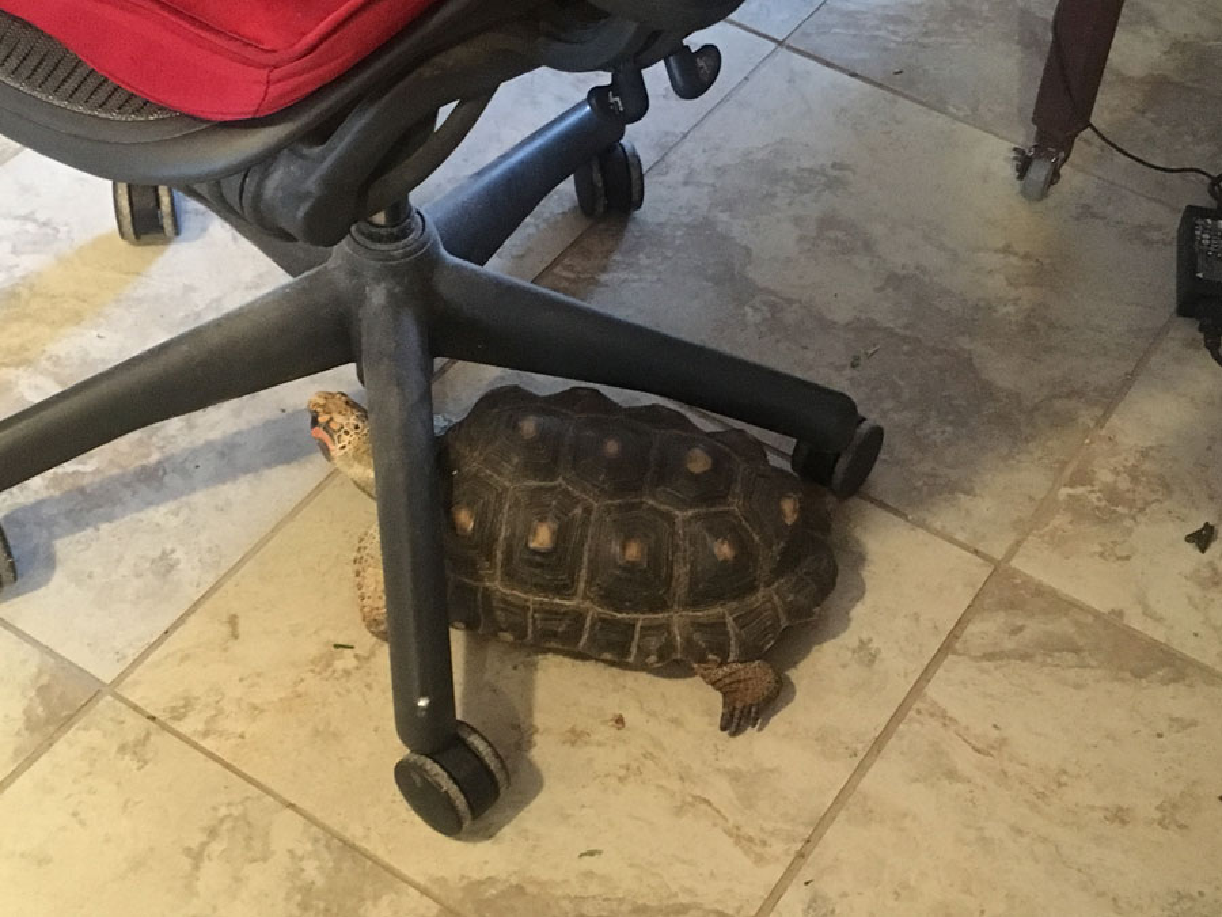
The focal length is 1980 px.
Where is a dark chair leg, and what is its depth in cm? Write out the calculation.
Position in the image: (418, 560)
Edge pixels: (406, 254), (447, 833)
Apparent size = sqrt((447 - 406)**2 + (833 - 254)**2) = 580 px
Physical size ~ 37.2 cm
Depth = focal length * physical size / apparent size = 1980 * 37.2 / 580 = 127.0 cm
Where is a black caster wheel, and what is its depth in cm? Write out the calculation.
Position in the image: (454, 781)
Edge pixels: (409, 804), (500, 758)
Apparent size = sqrt((500 - 409)**2 + (804 - 758)**2) = 102 px
Physical size ~ 6.5 cm
Depth = focal length * physical size / apparent size = 1980 * 6.5 / 102 = 126.2 cm
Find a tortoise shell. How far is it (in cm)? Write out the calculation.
Position in the image: (626, 533)
Edge pixels: (447, 492), (835, 579)
Apparent size = sqrt((835 - 447)**2 + (579 - 492)**2) = 398 px
Physical size ~ 26.9 cm
Depth = focal length * physical size / apparent size = 1980 * 26.9 / 398 = 133.8 cm
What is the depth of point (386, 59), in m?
1.049
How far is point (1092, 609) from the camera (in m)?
1.431
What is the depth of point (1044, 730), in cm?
137.2
